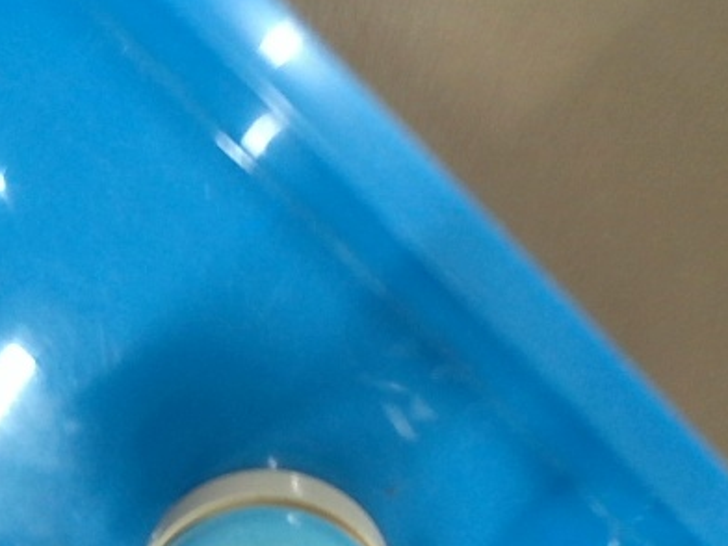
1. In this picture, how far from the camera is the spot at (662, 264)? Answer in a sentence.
The depth is 18.2 cm.
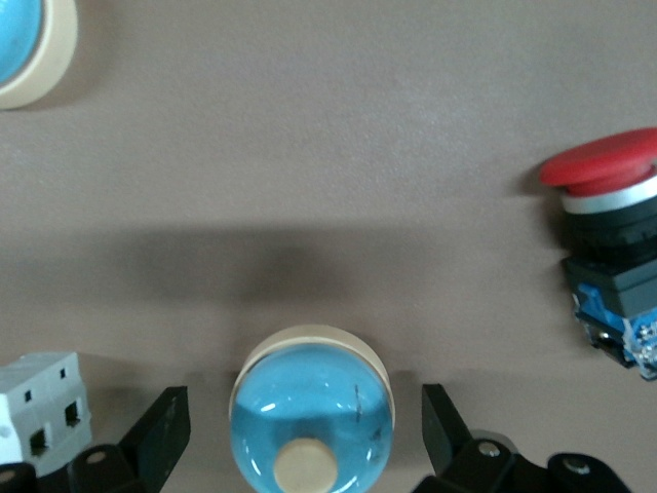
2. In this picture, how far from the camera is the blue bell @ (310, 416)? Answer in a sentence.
The depth is 12.6 cm.
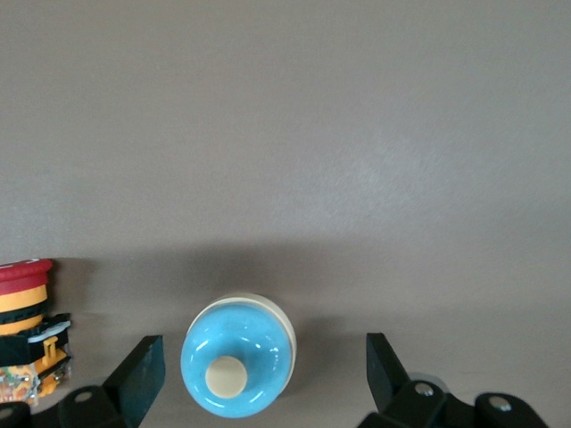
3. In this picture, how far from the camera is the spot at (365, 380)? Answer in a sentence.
The depth is 20.1 cm.
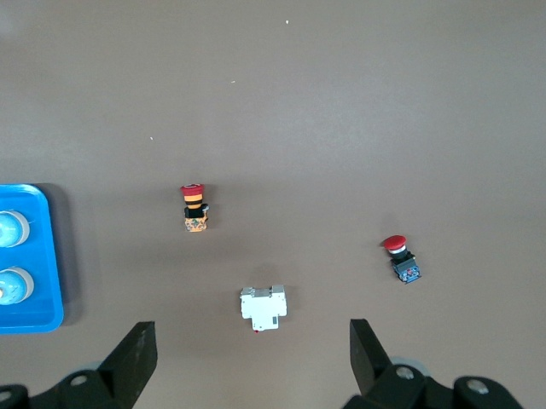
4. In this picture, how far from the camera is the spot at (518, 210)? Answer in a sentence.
The depth is 57.2 cm.
